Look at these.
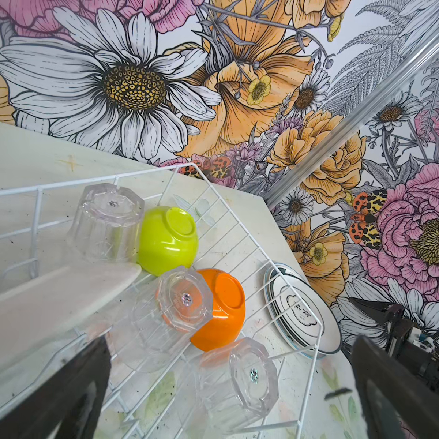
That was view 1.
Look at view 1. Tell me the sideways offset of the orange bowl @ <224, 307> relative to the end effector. About 7mm left, I think.
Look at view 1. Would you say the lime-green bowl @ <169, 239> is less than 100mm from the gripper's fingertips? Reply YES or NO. NO
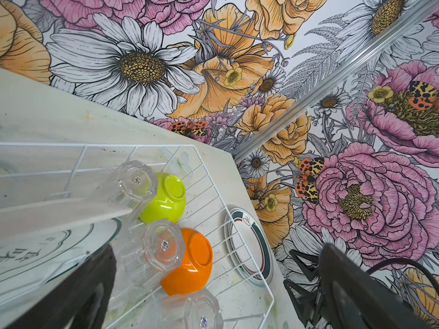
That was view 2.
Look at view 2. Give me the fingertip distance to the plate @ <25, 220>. The gap is 143mm.
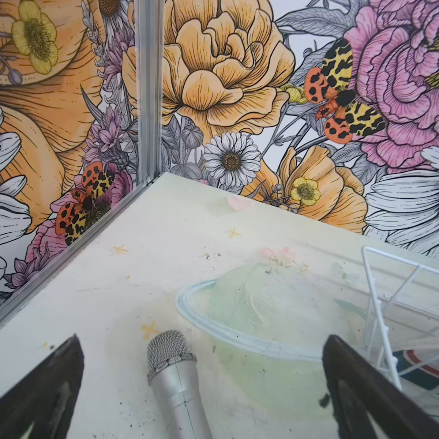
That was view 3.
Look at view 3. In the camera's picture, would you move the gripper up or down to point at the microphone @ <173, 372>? Direction: down.
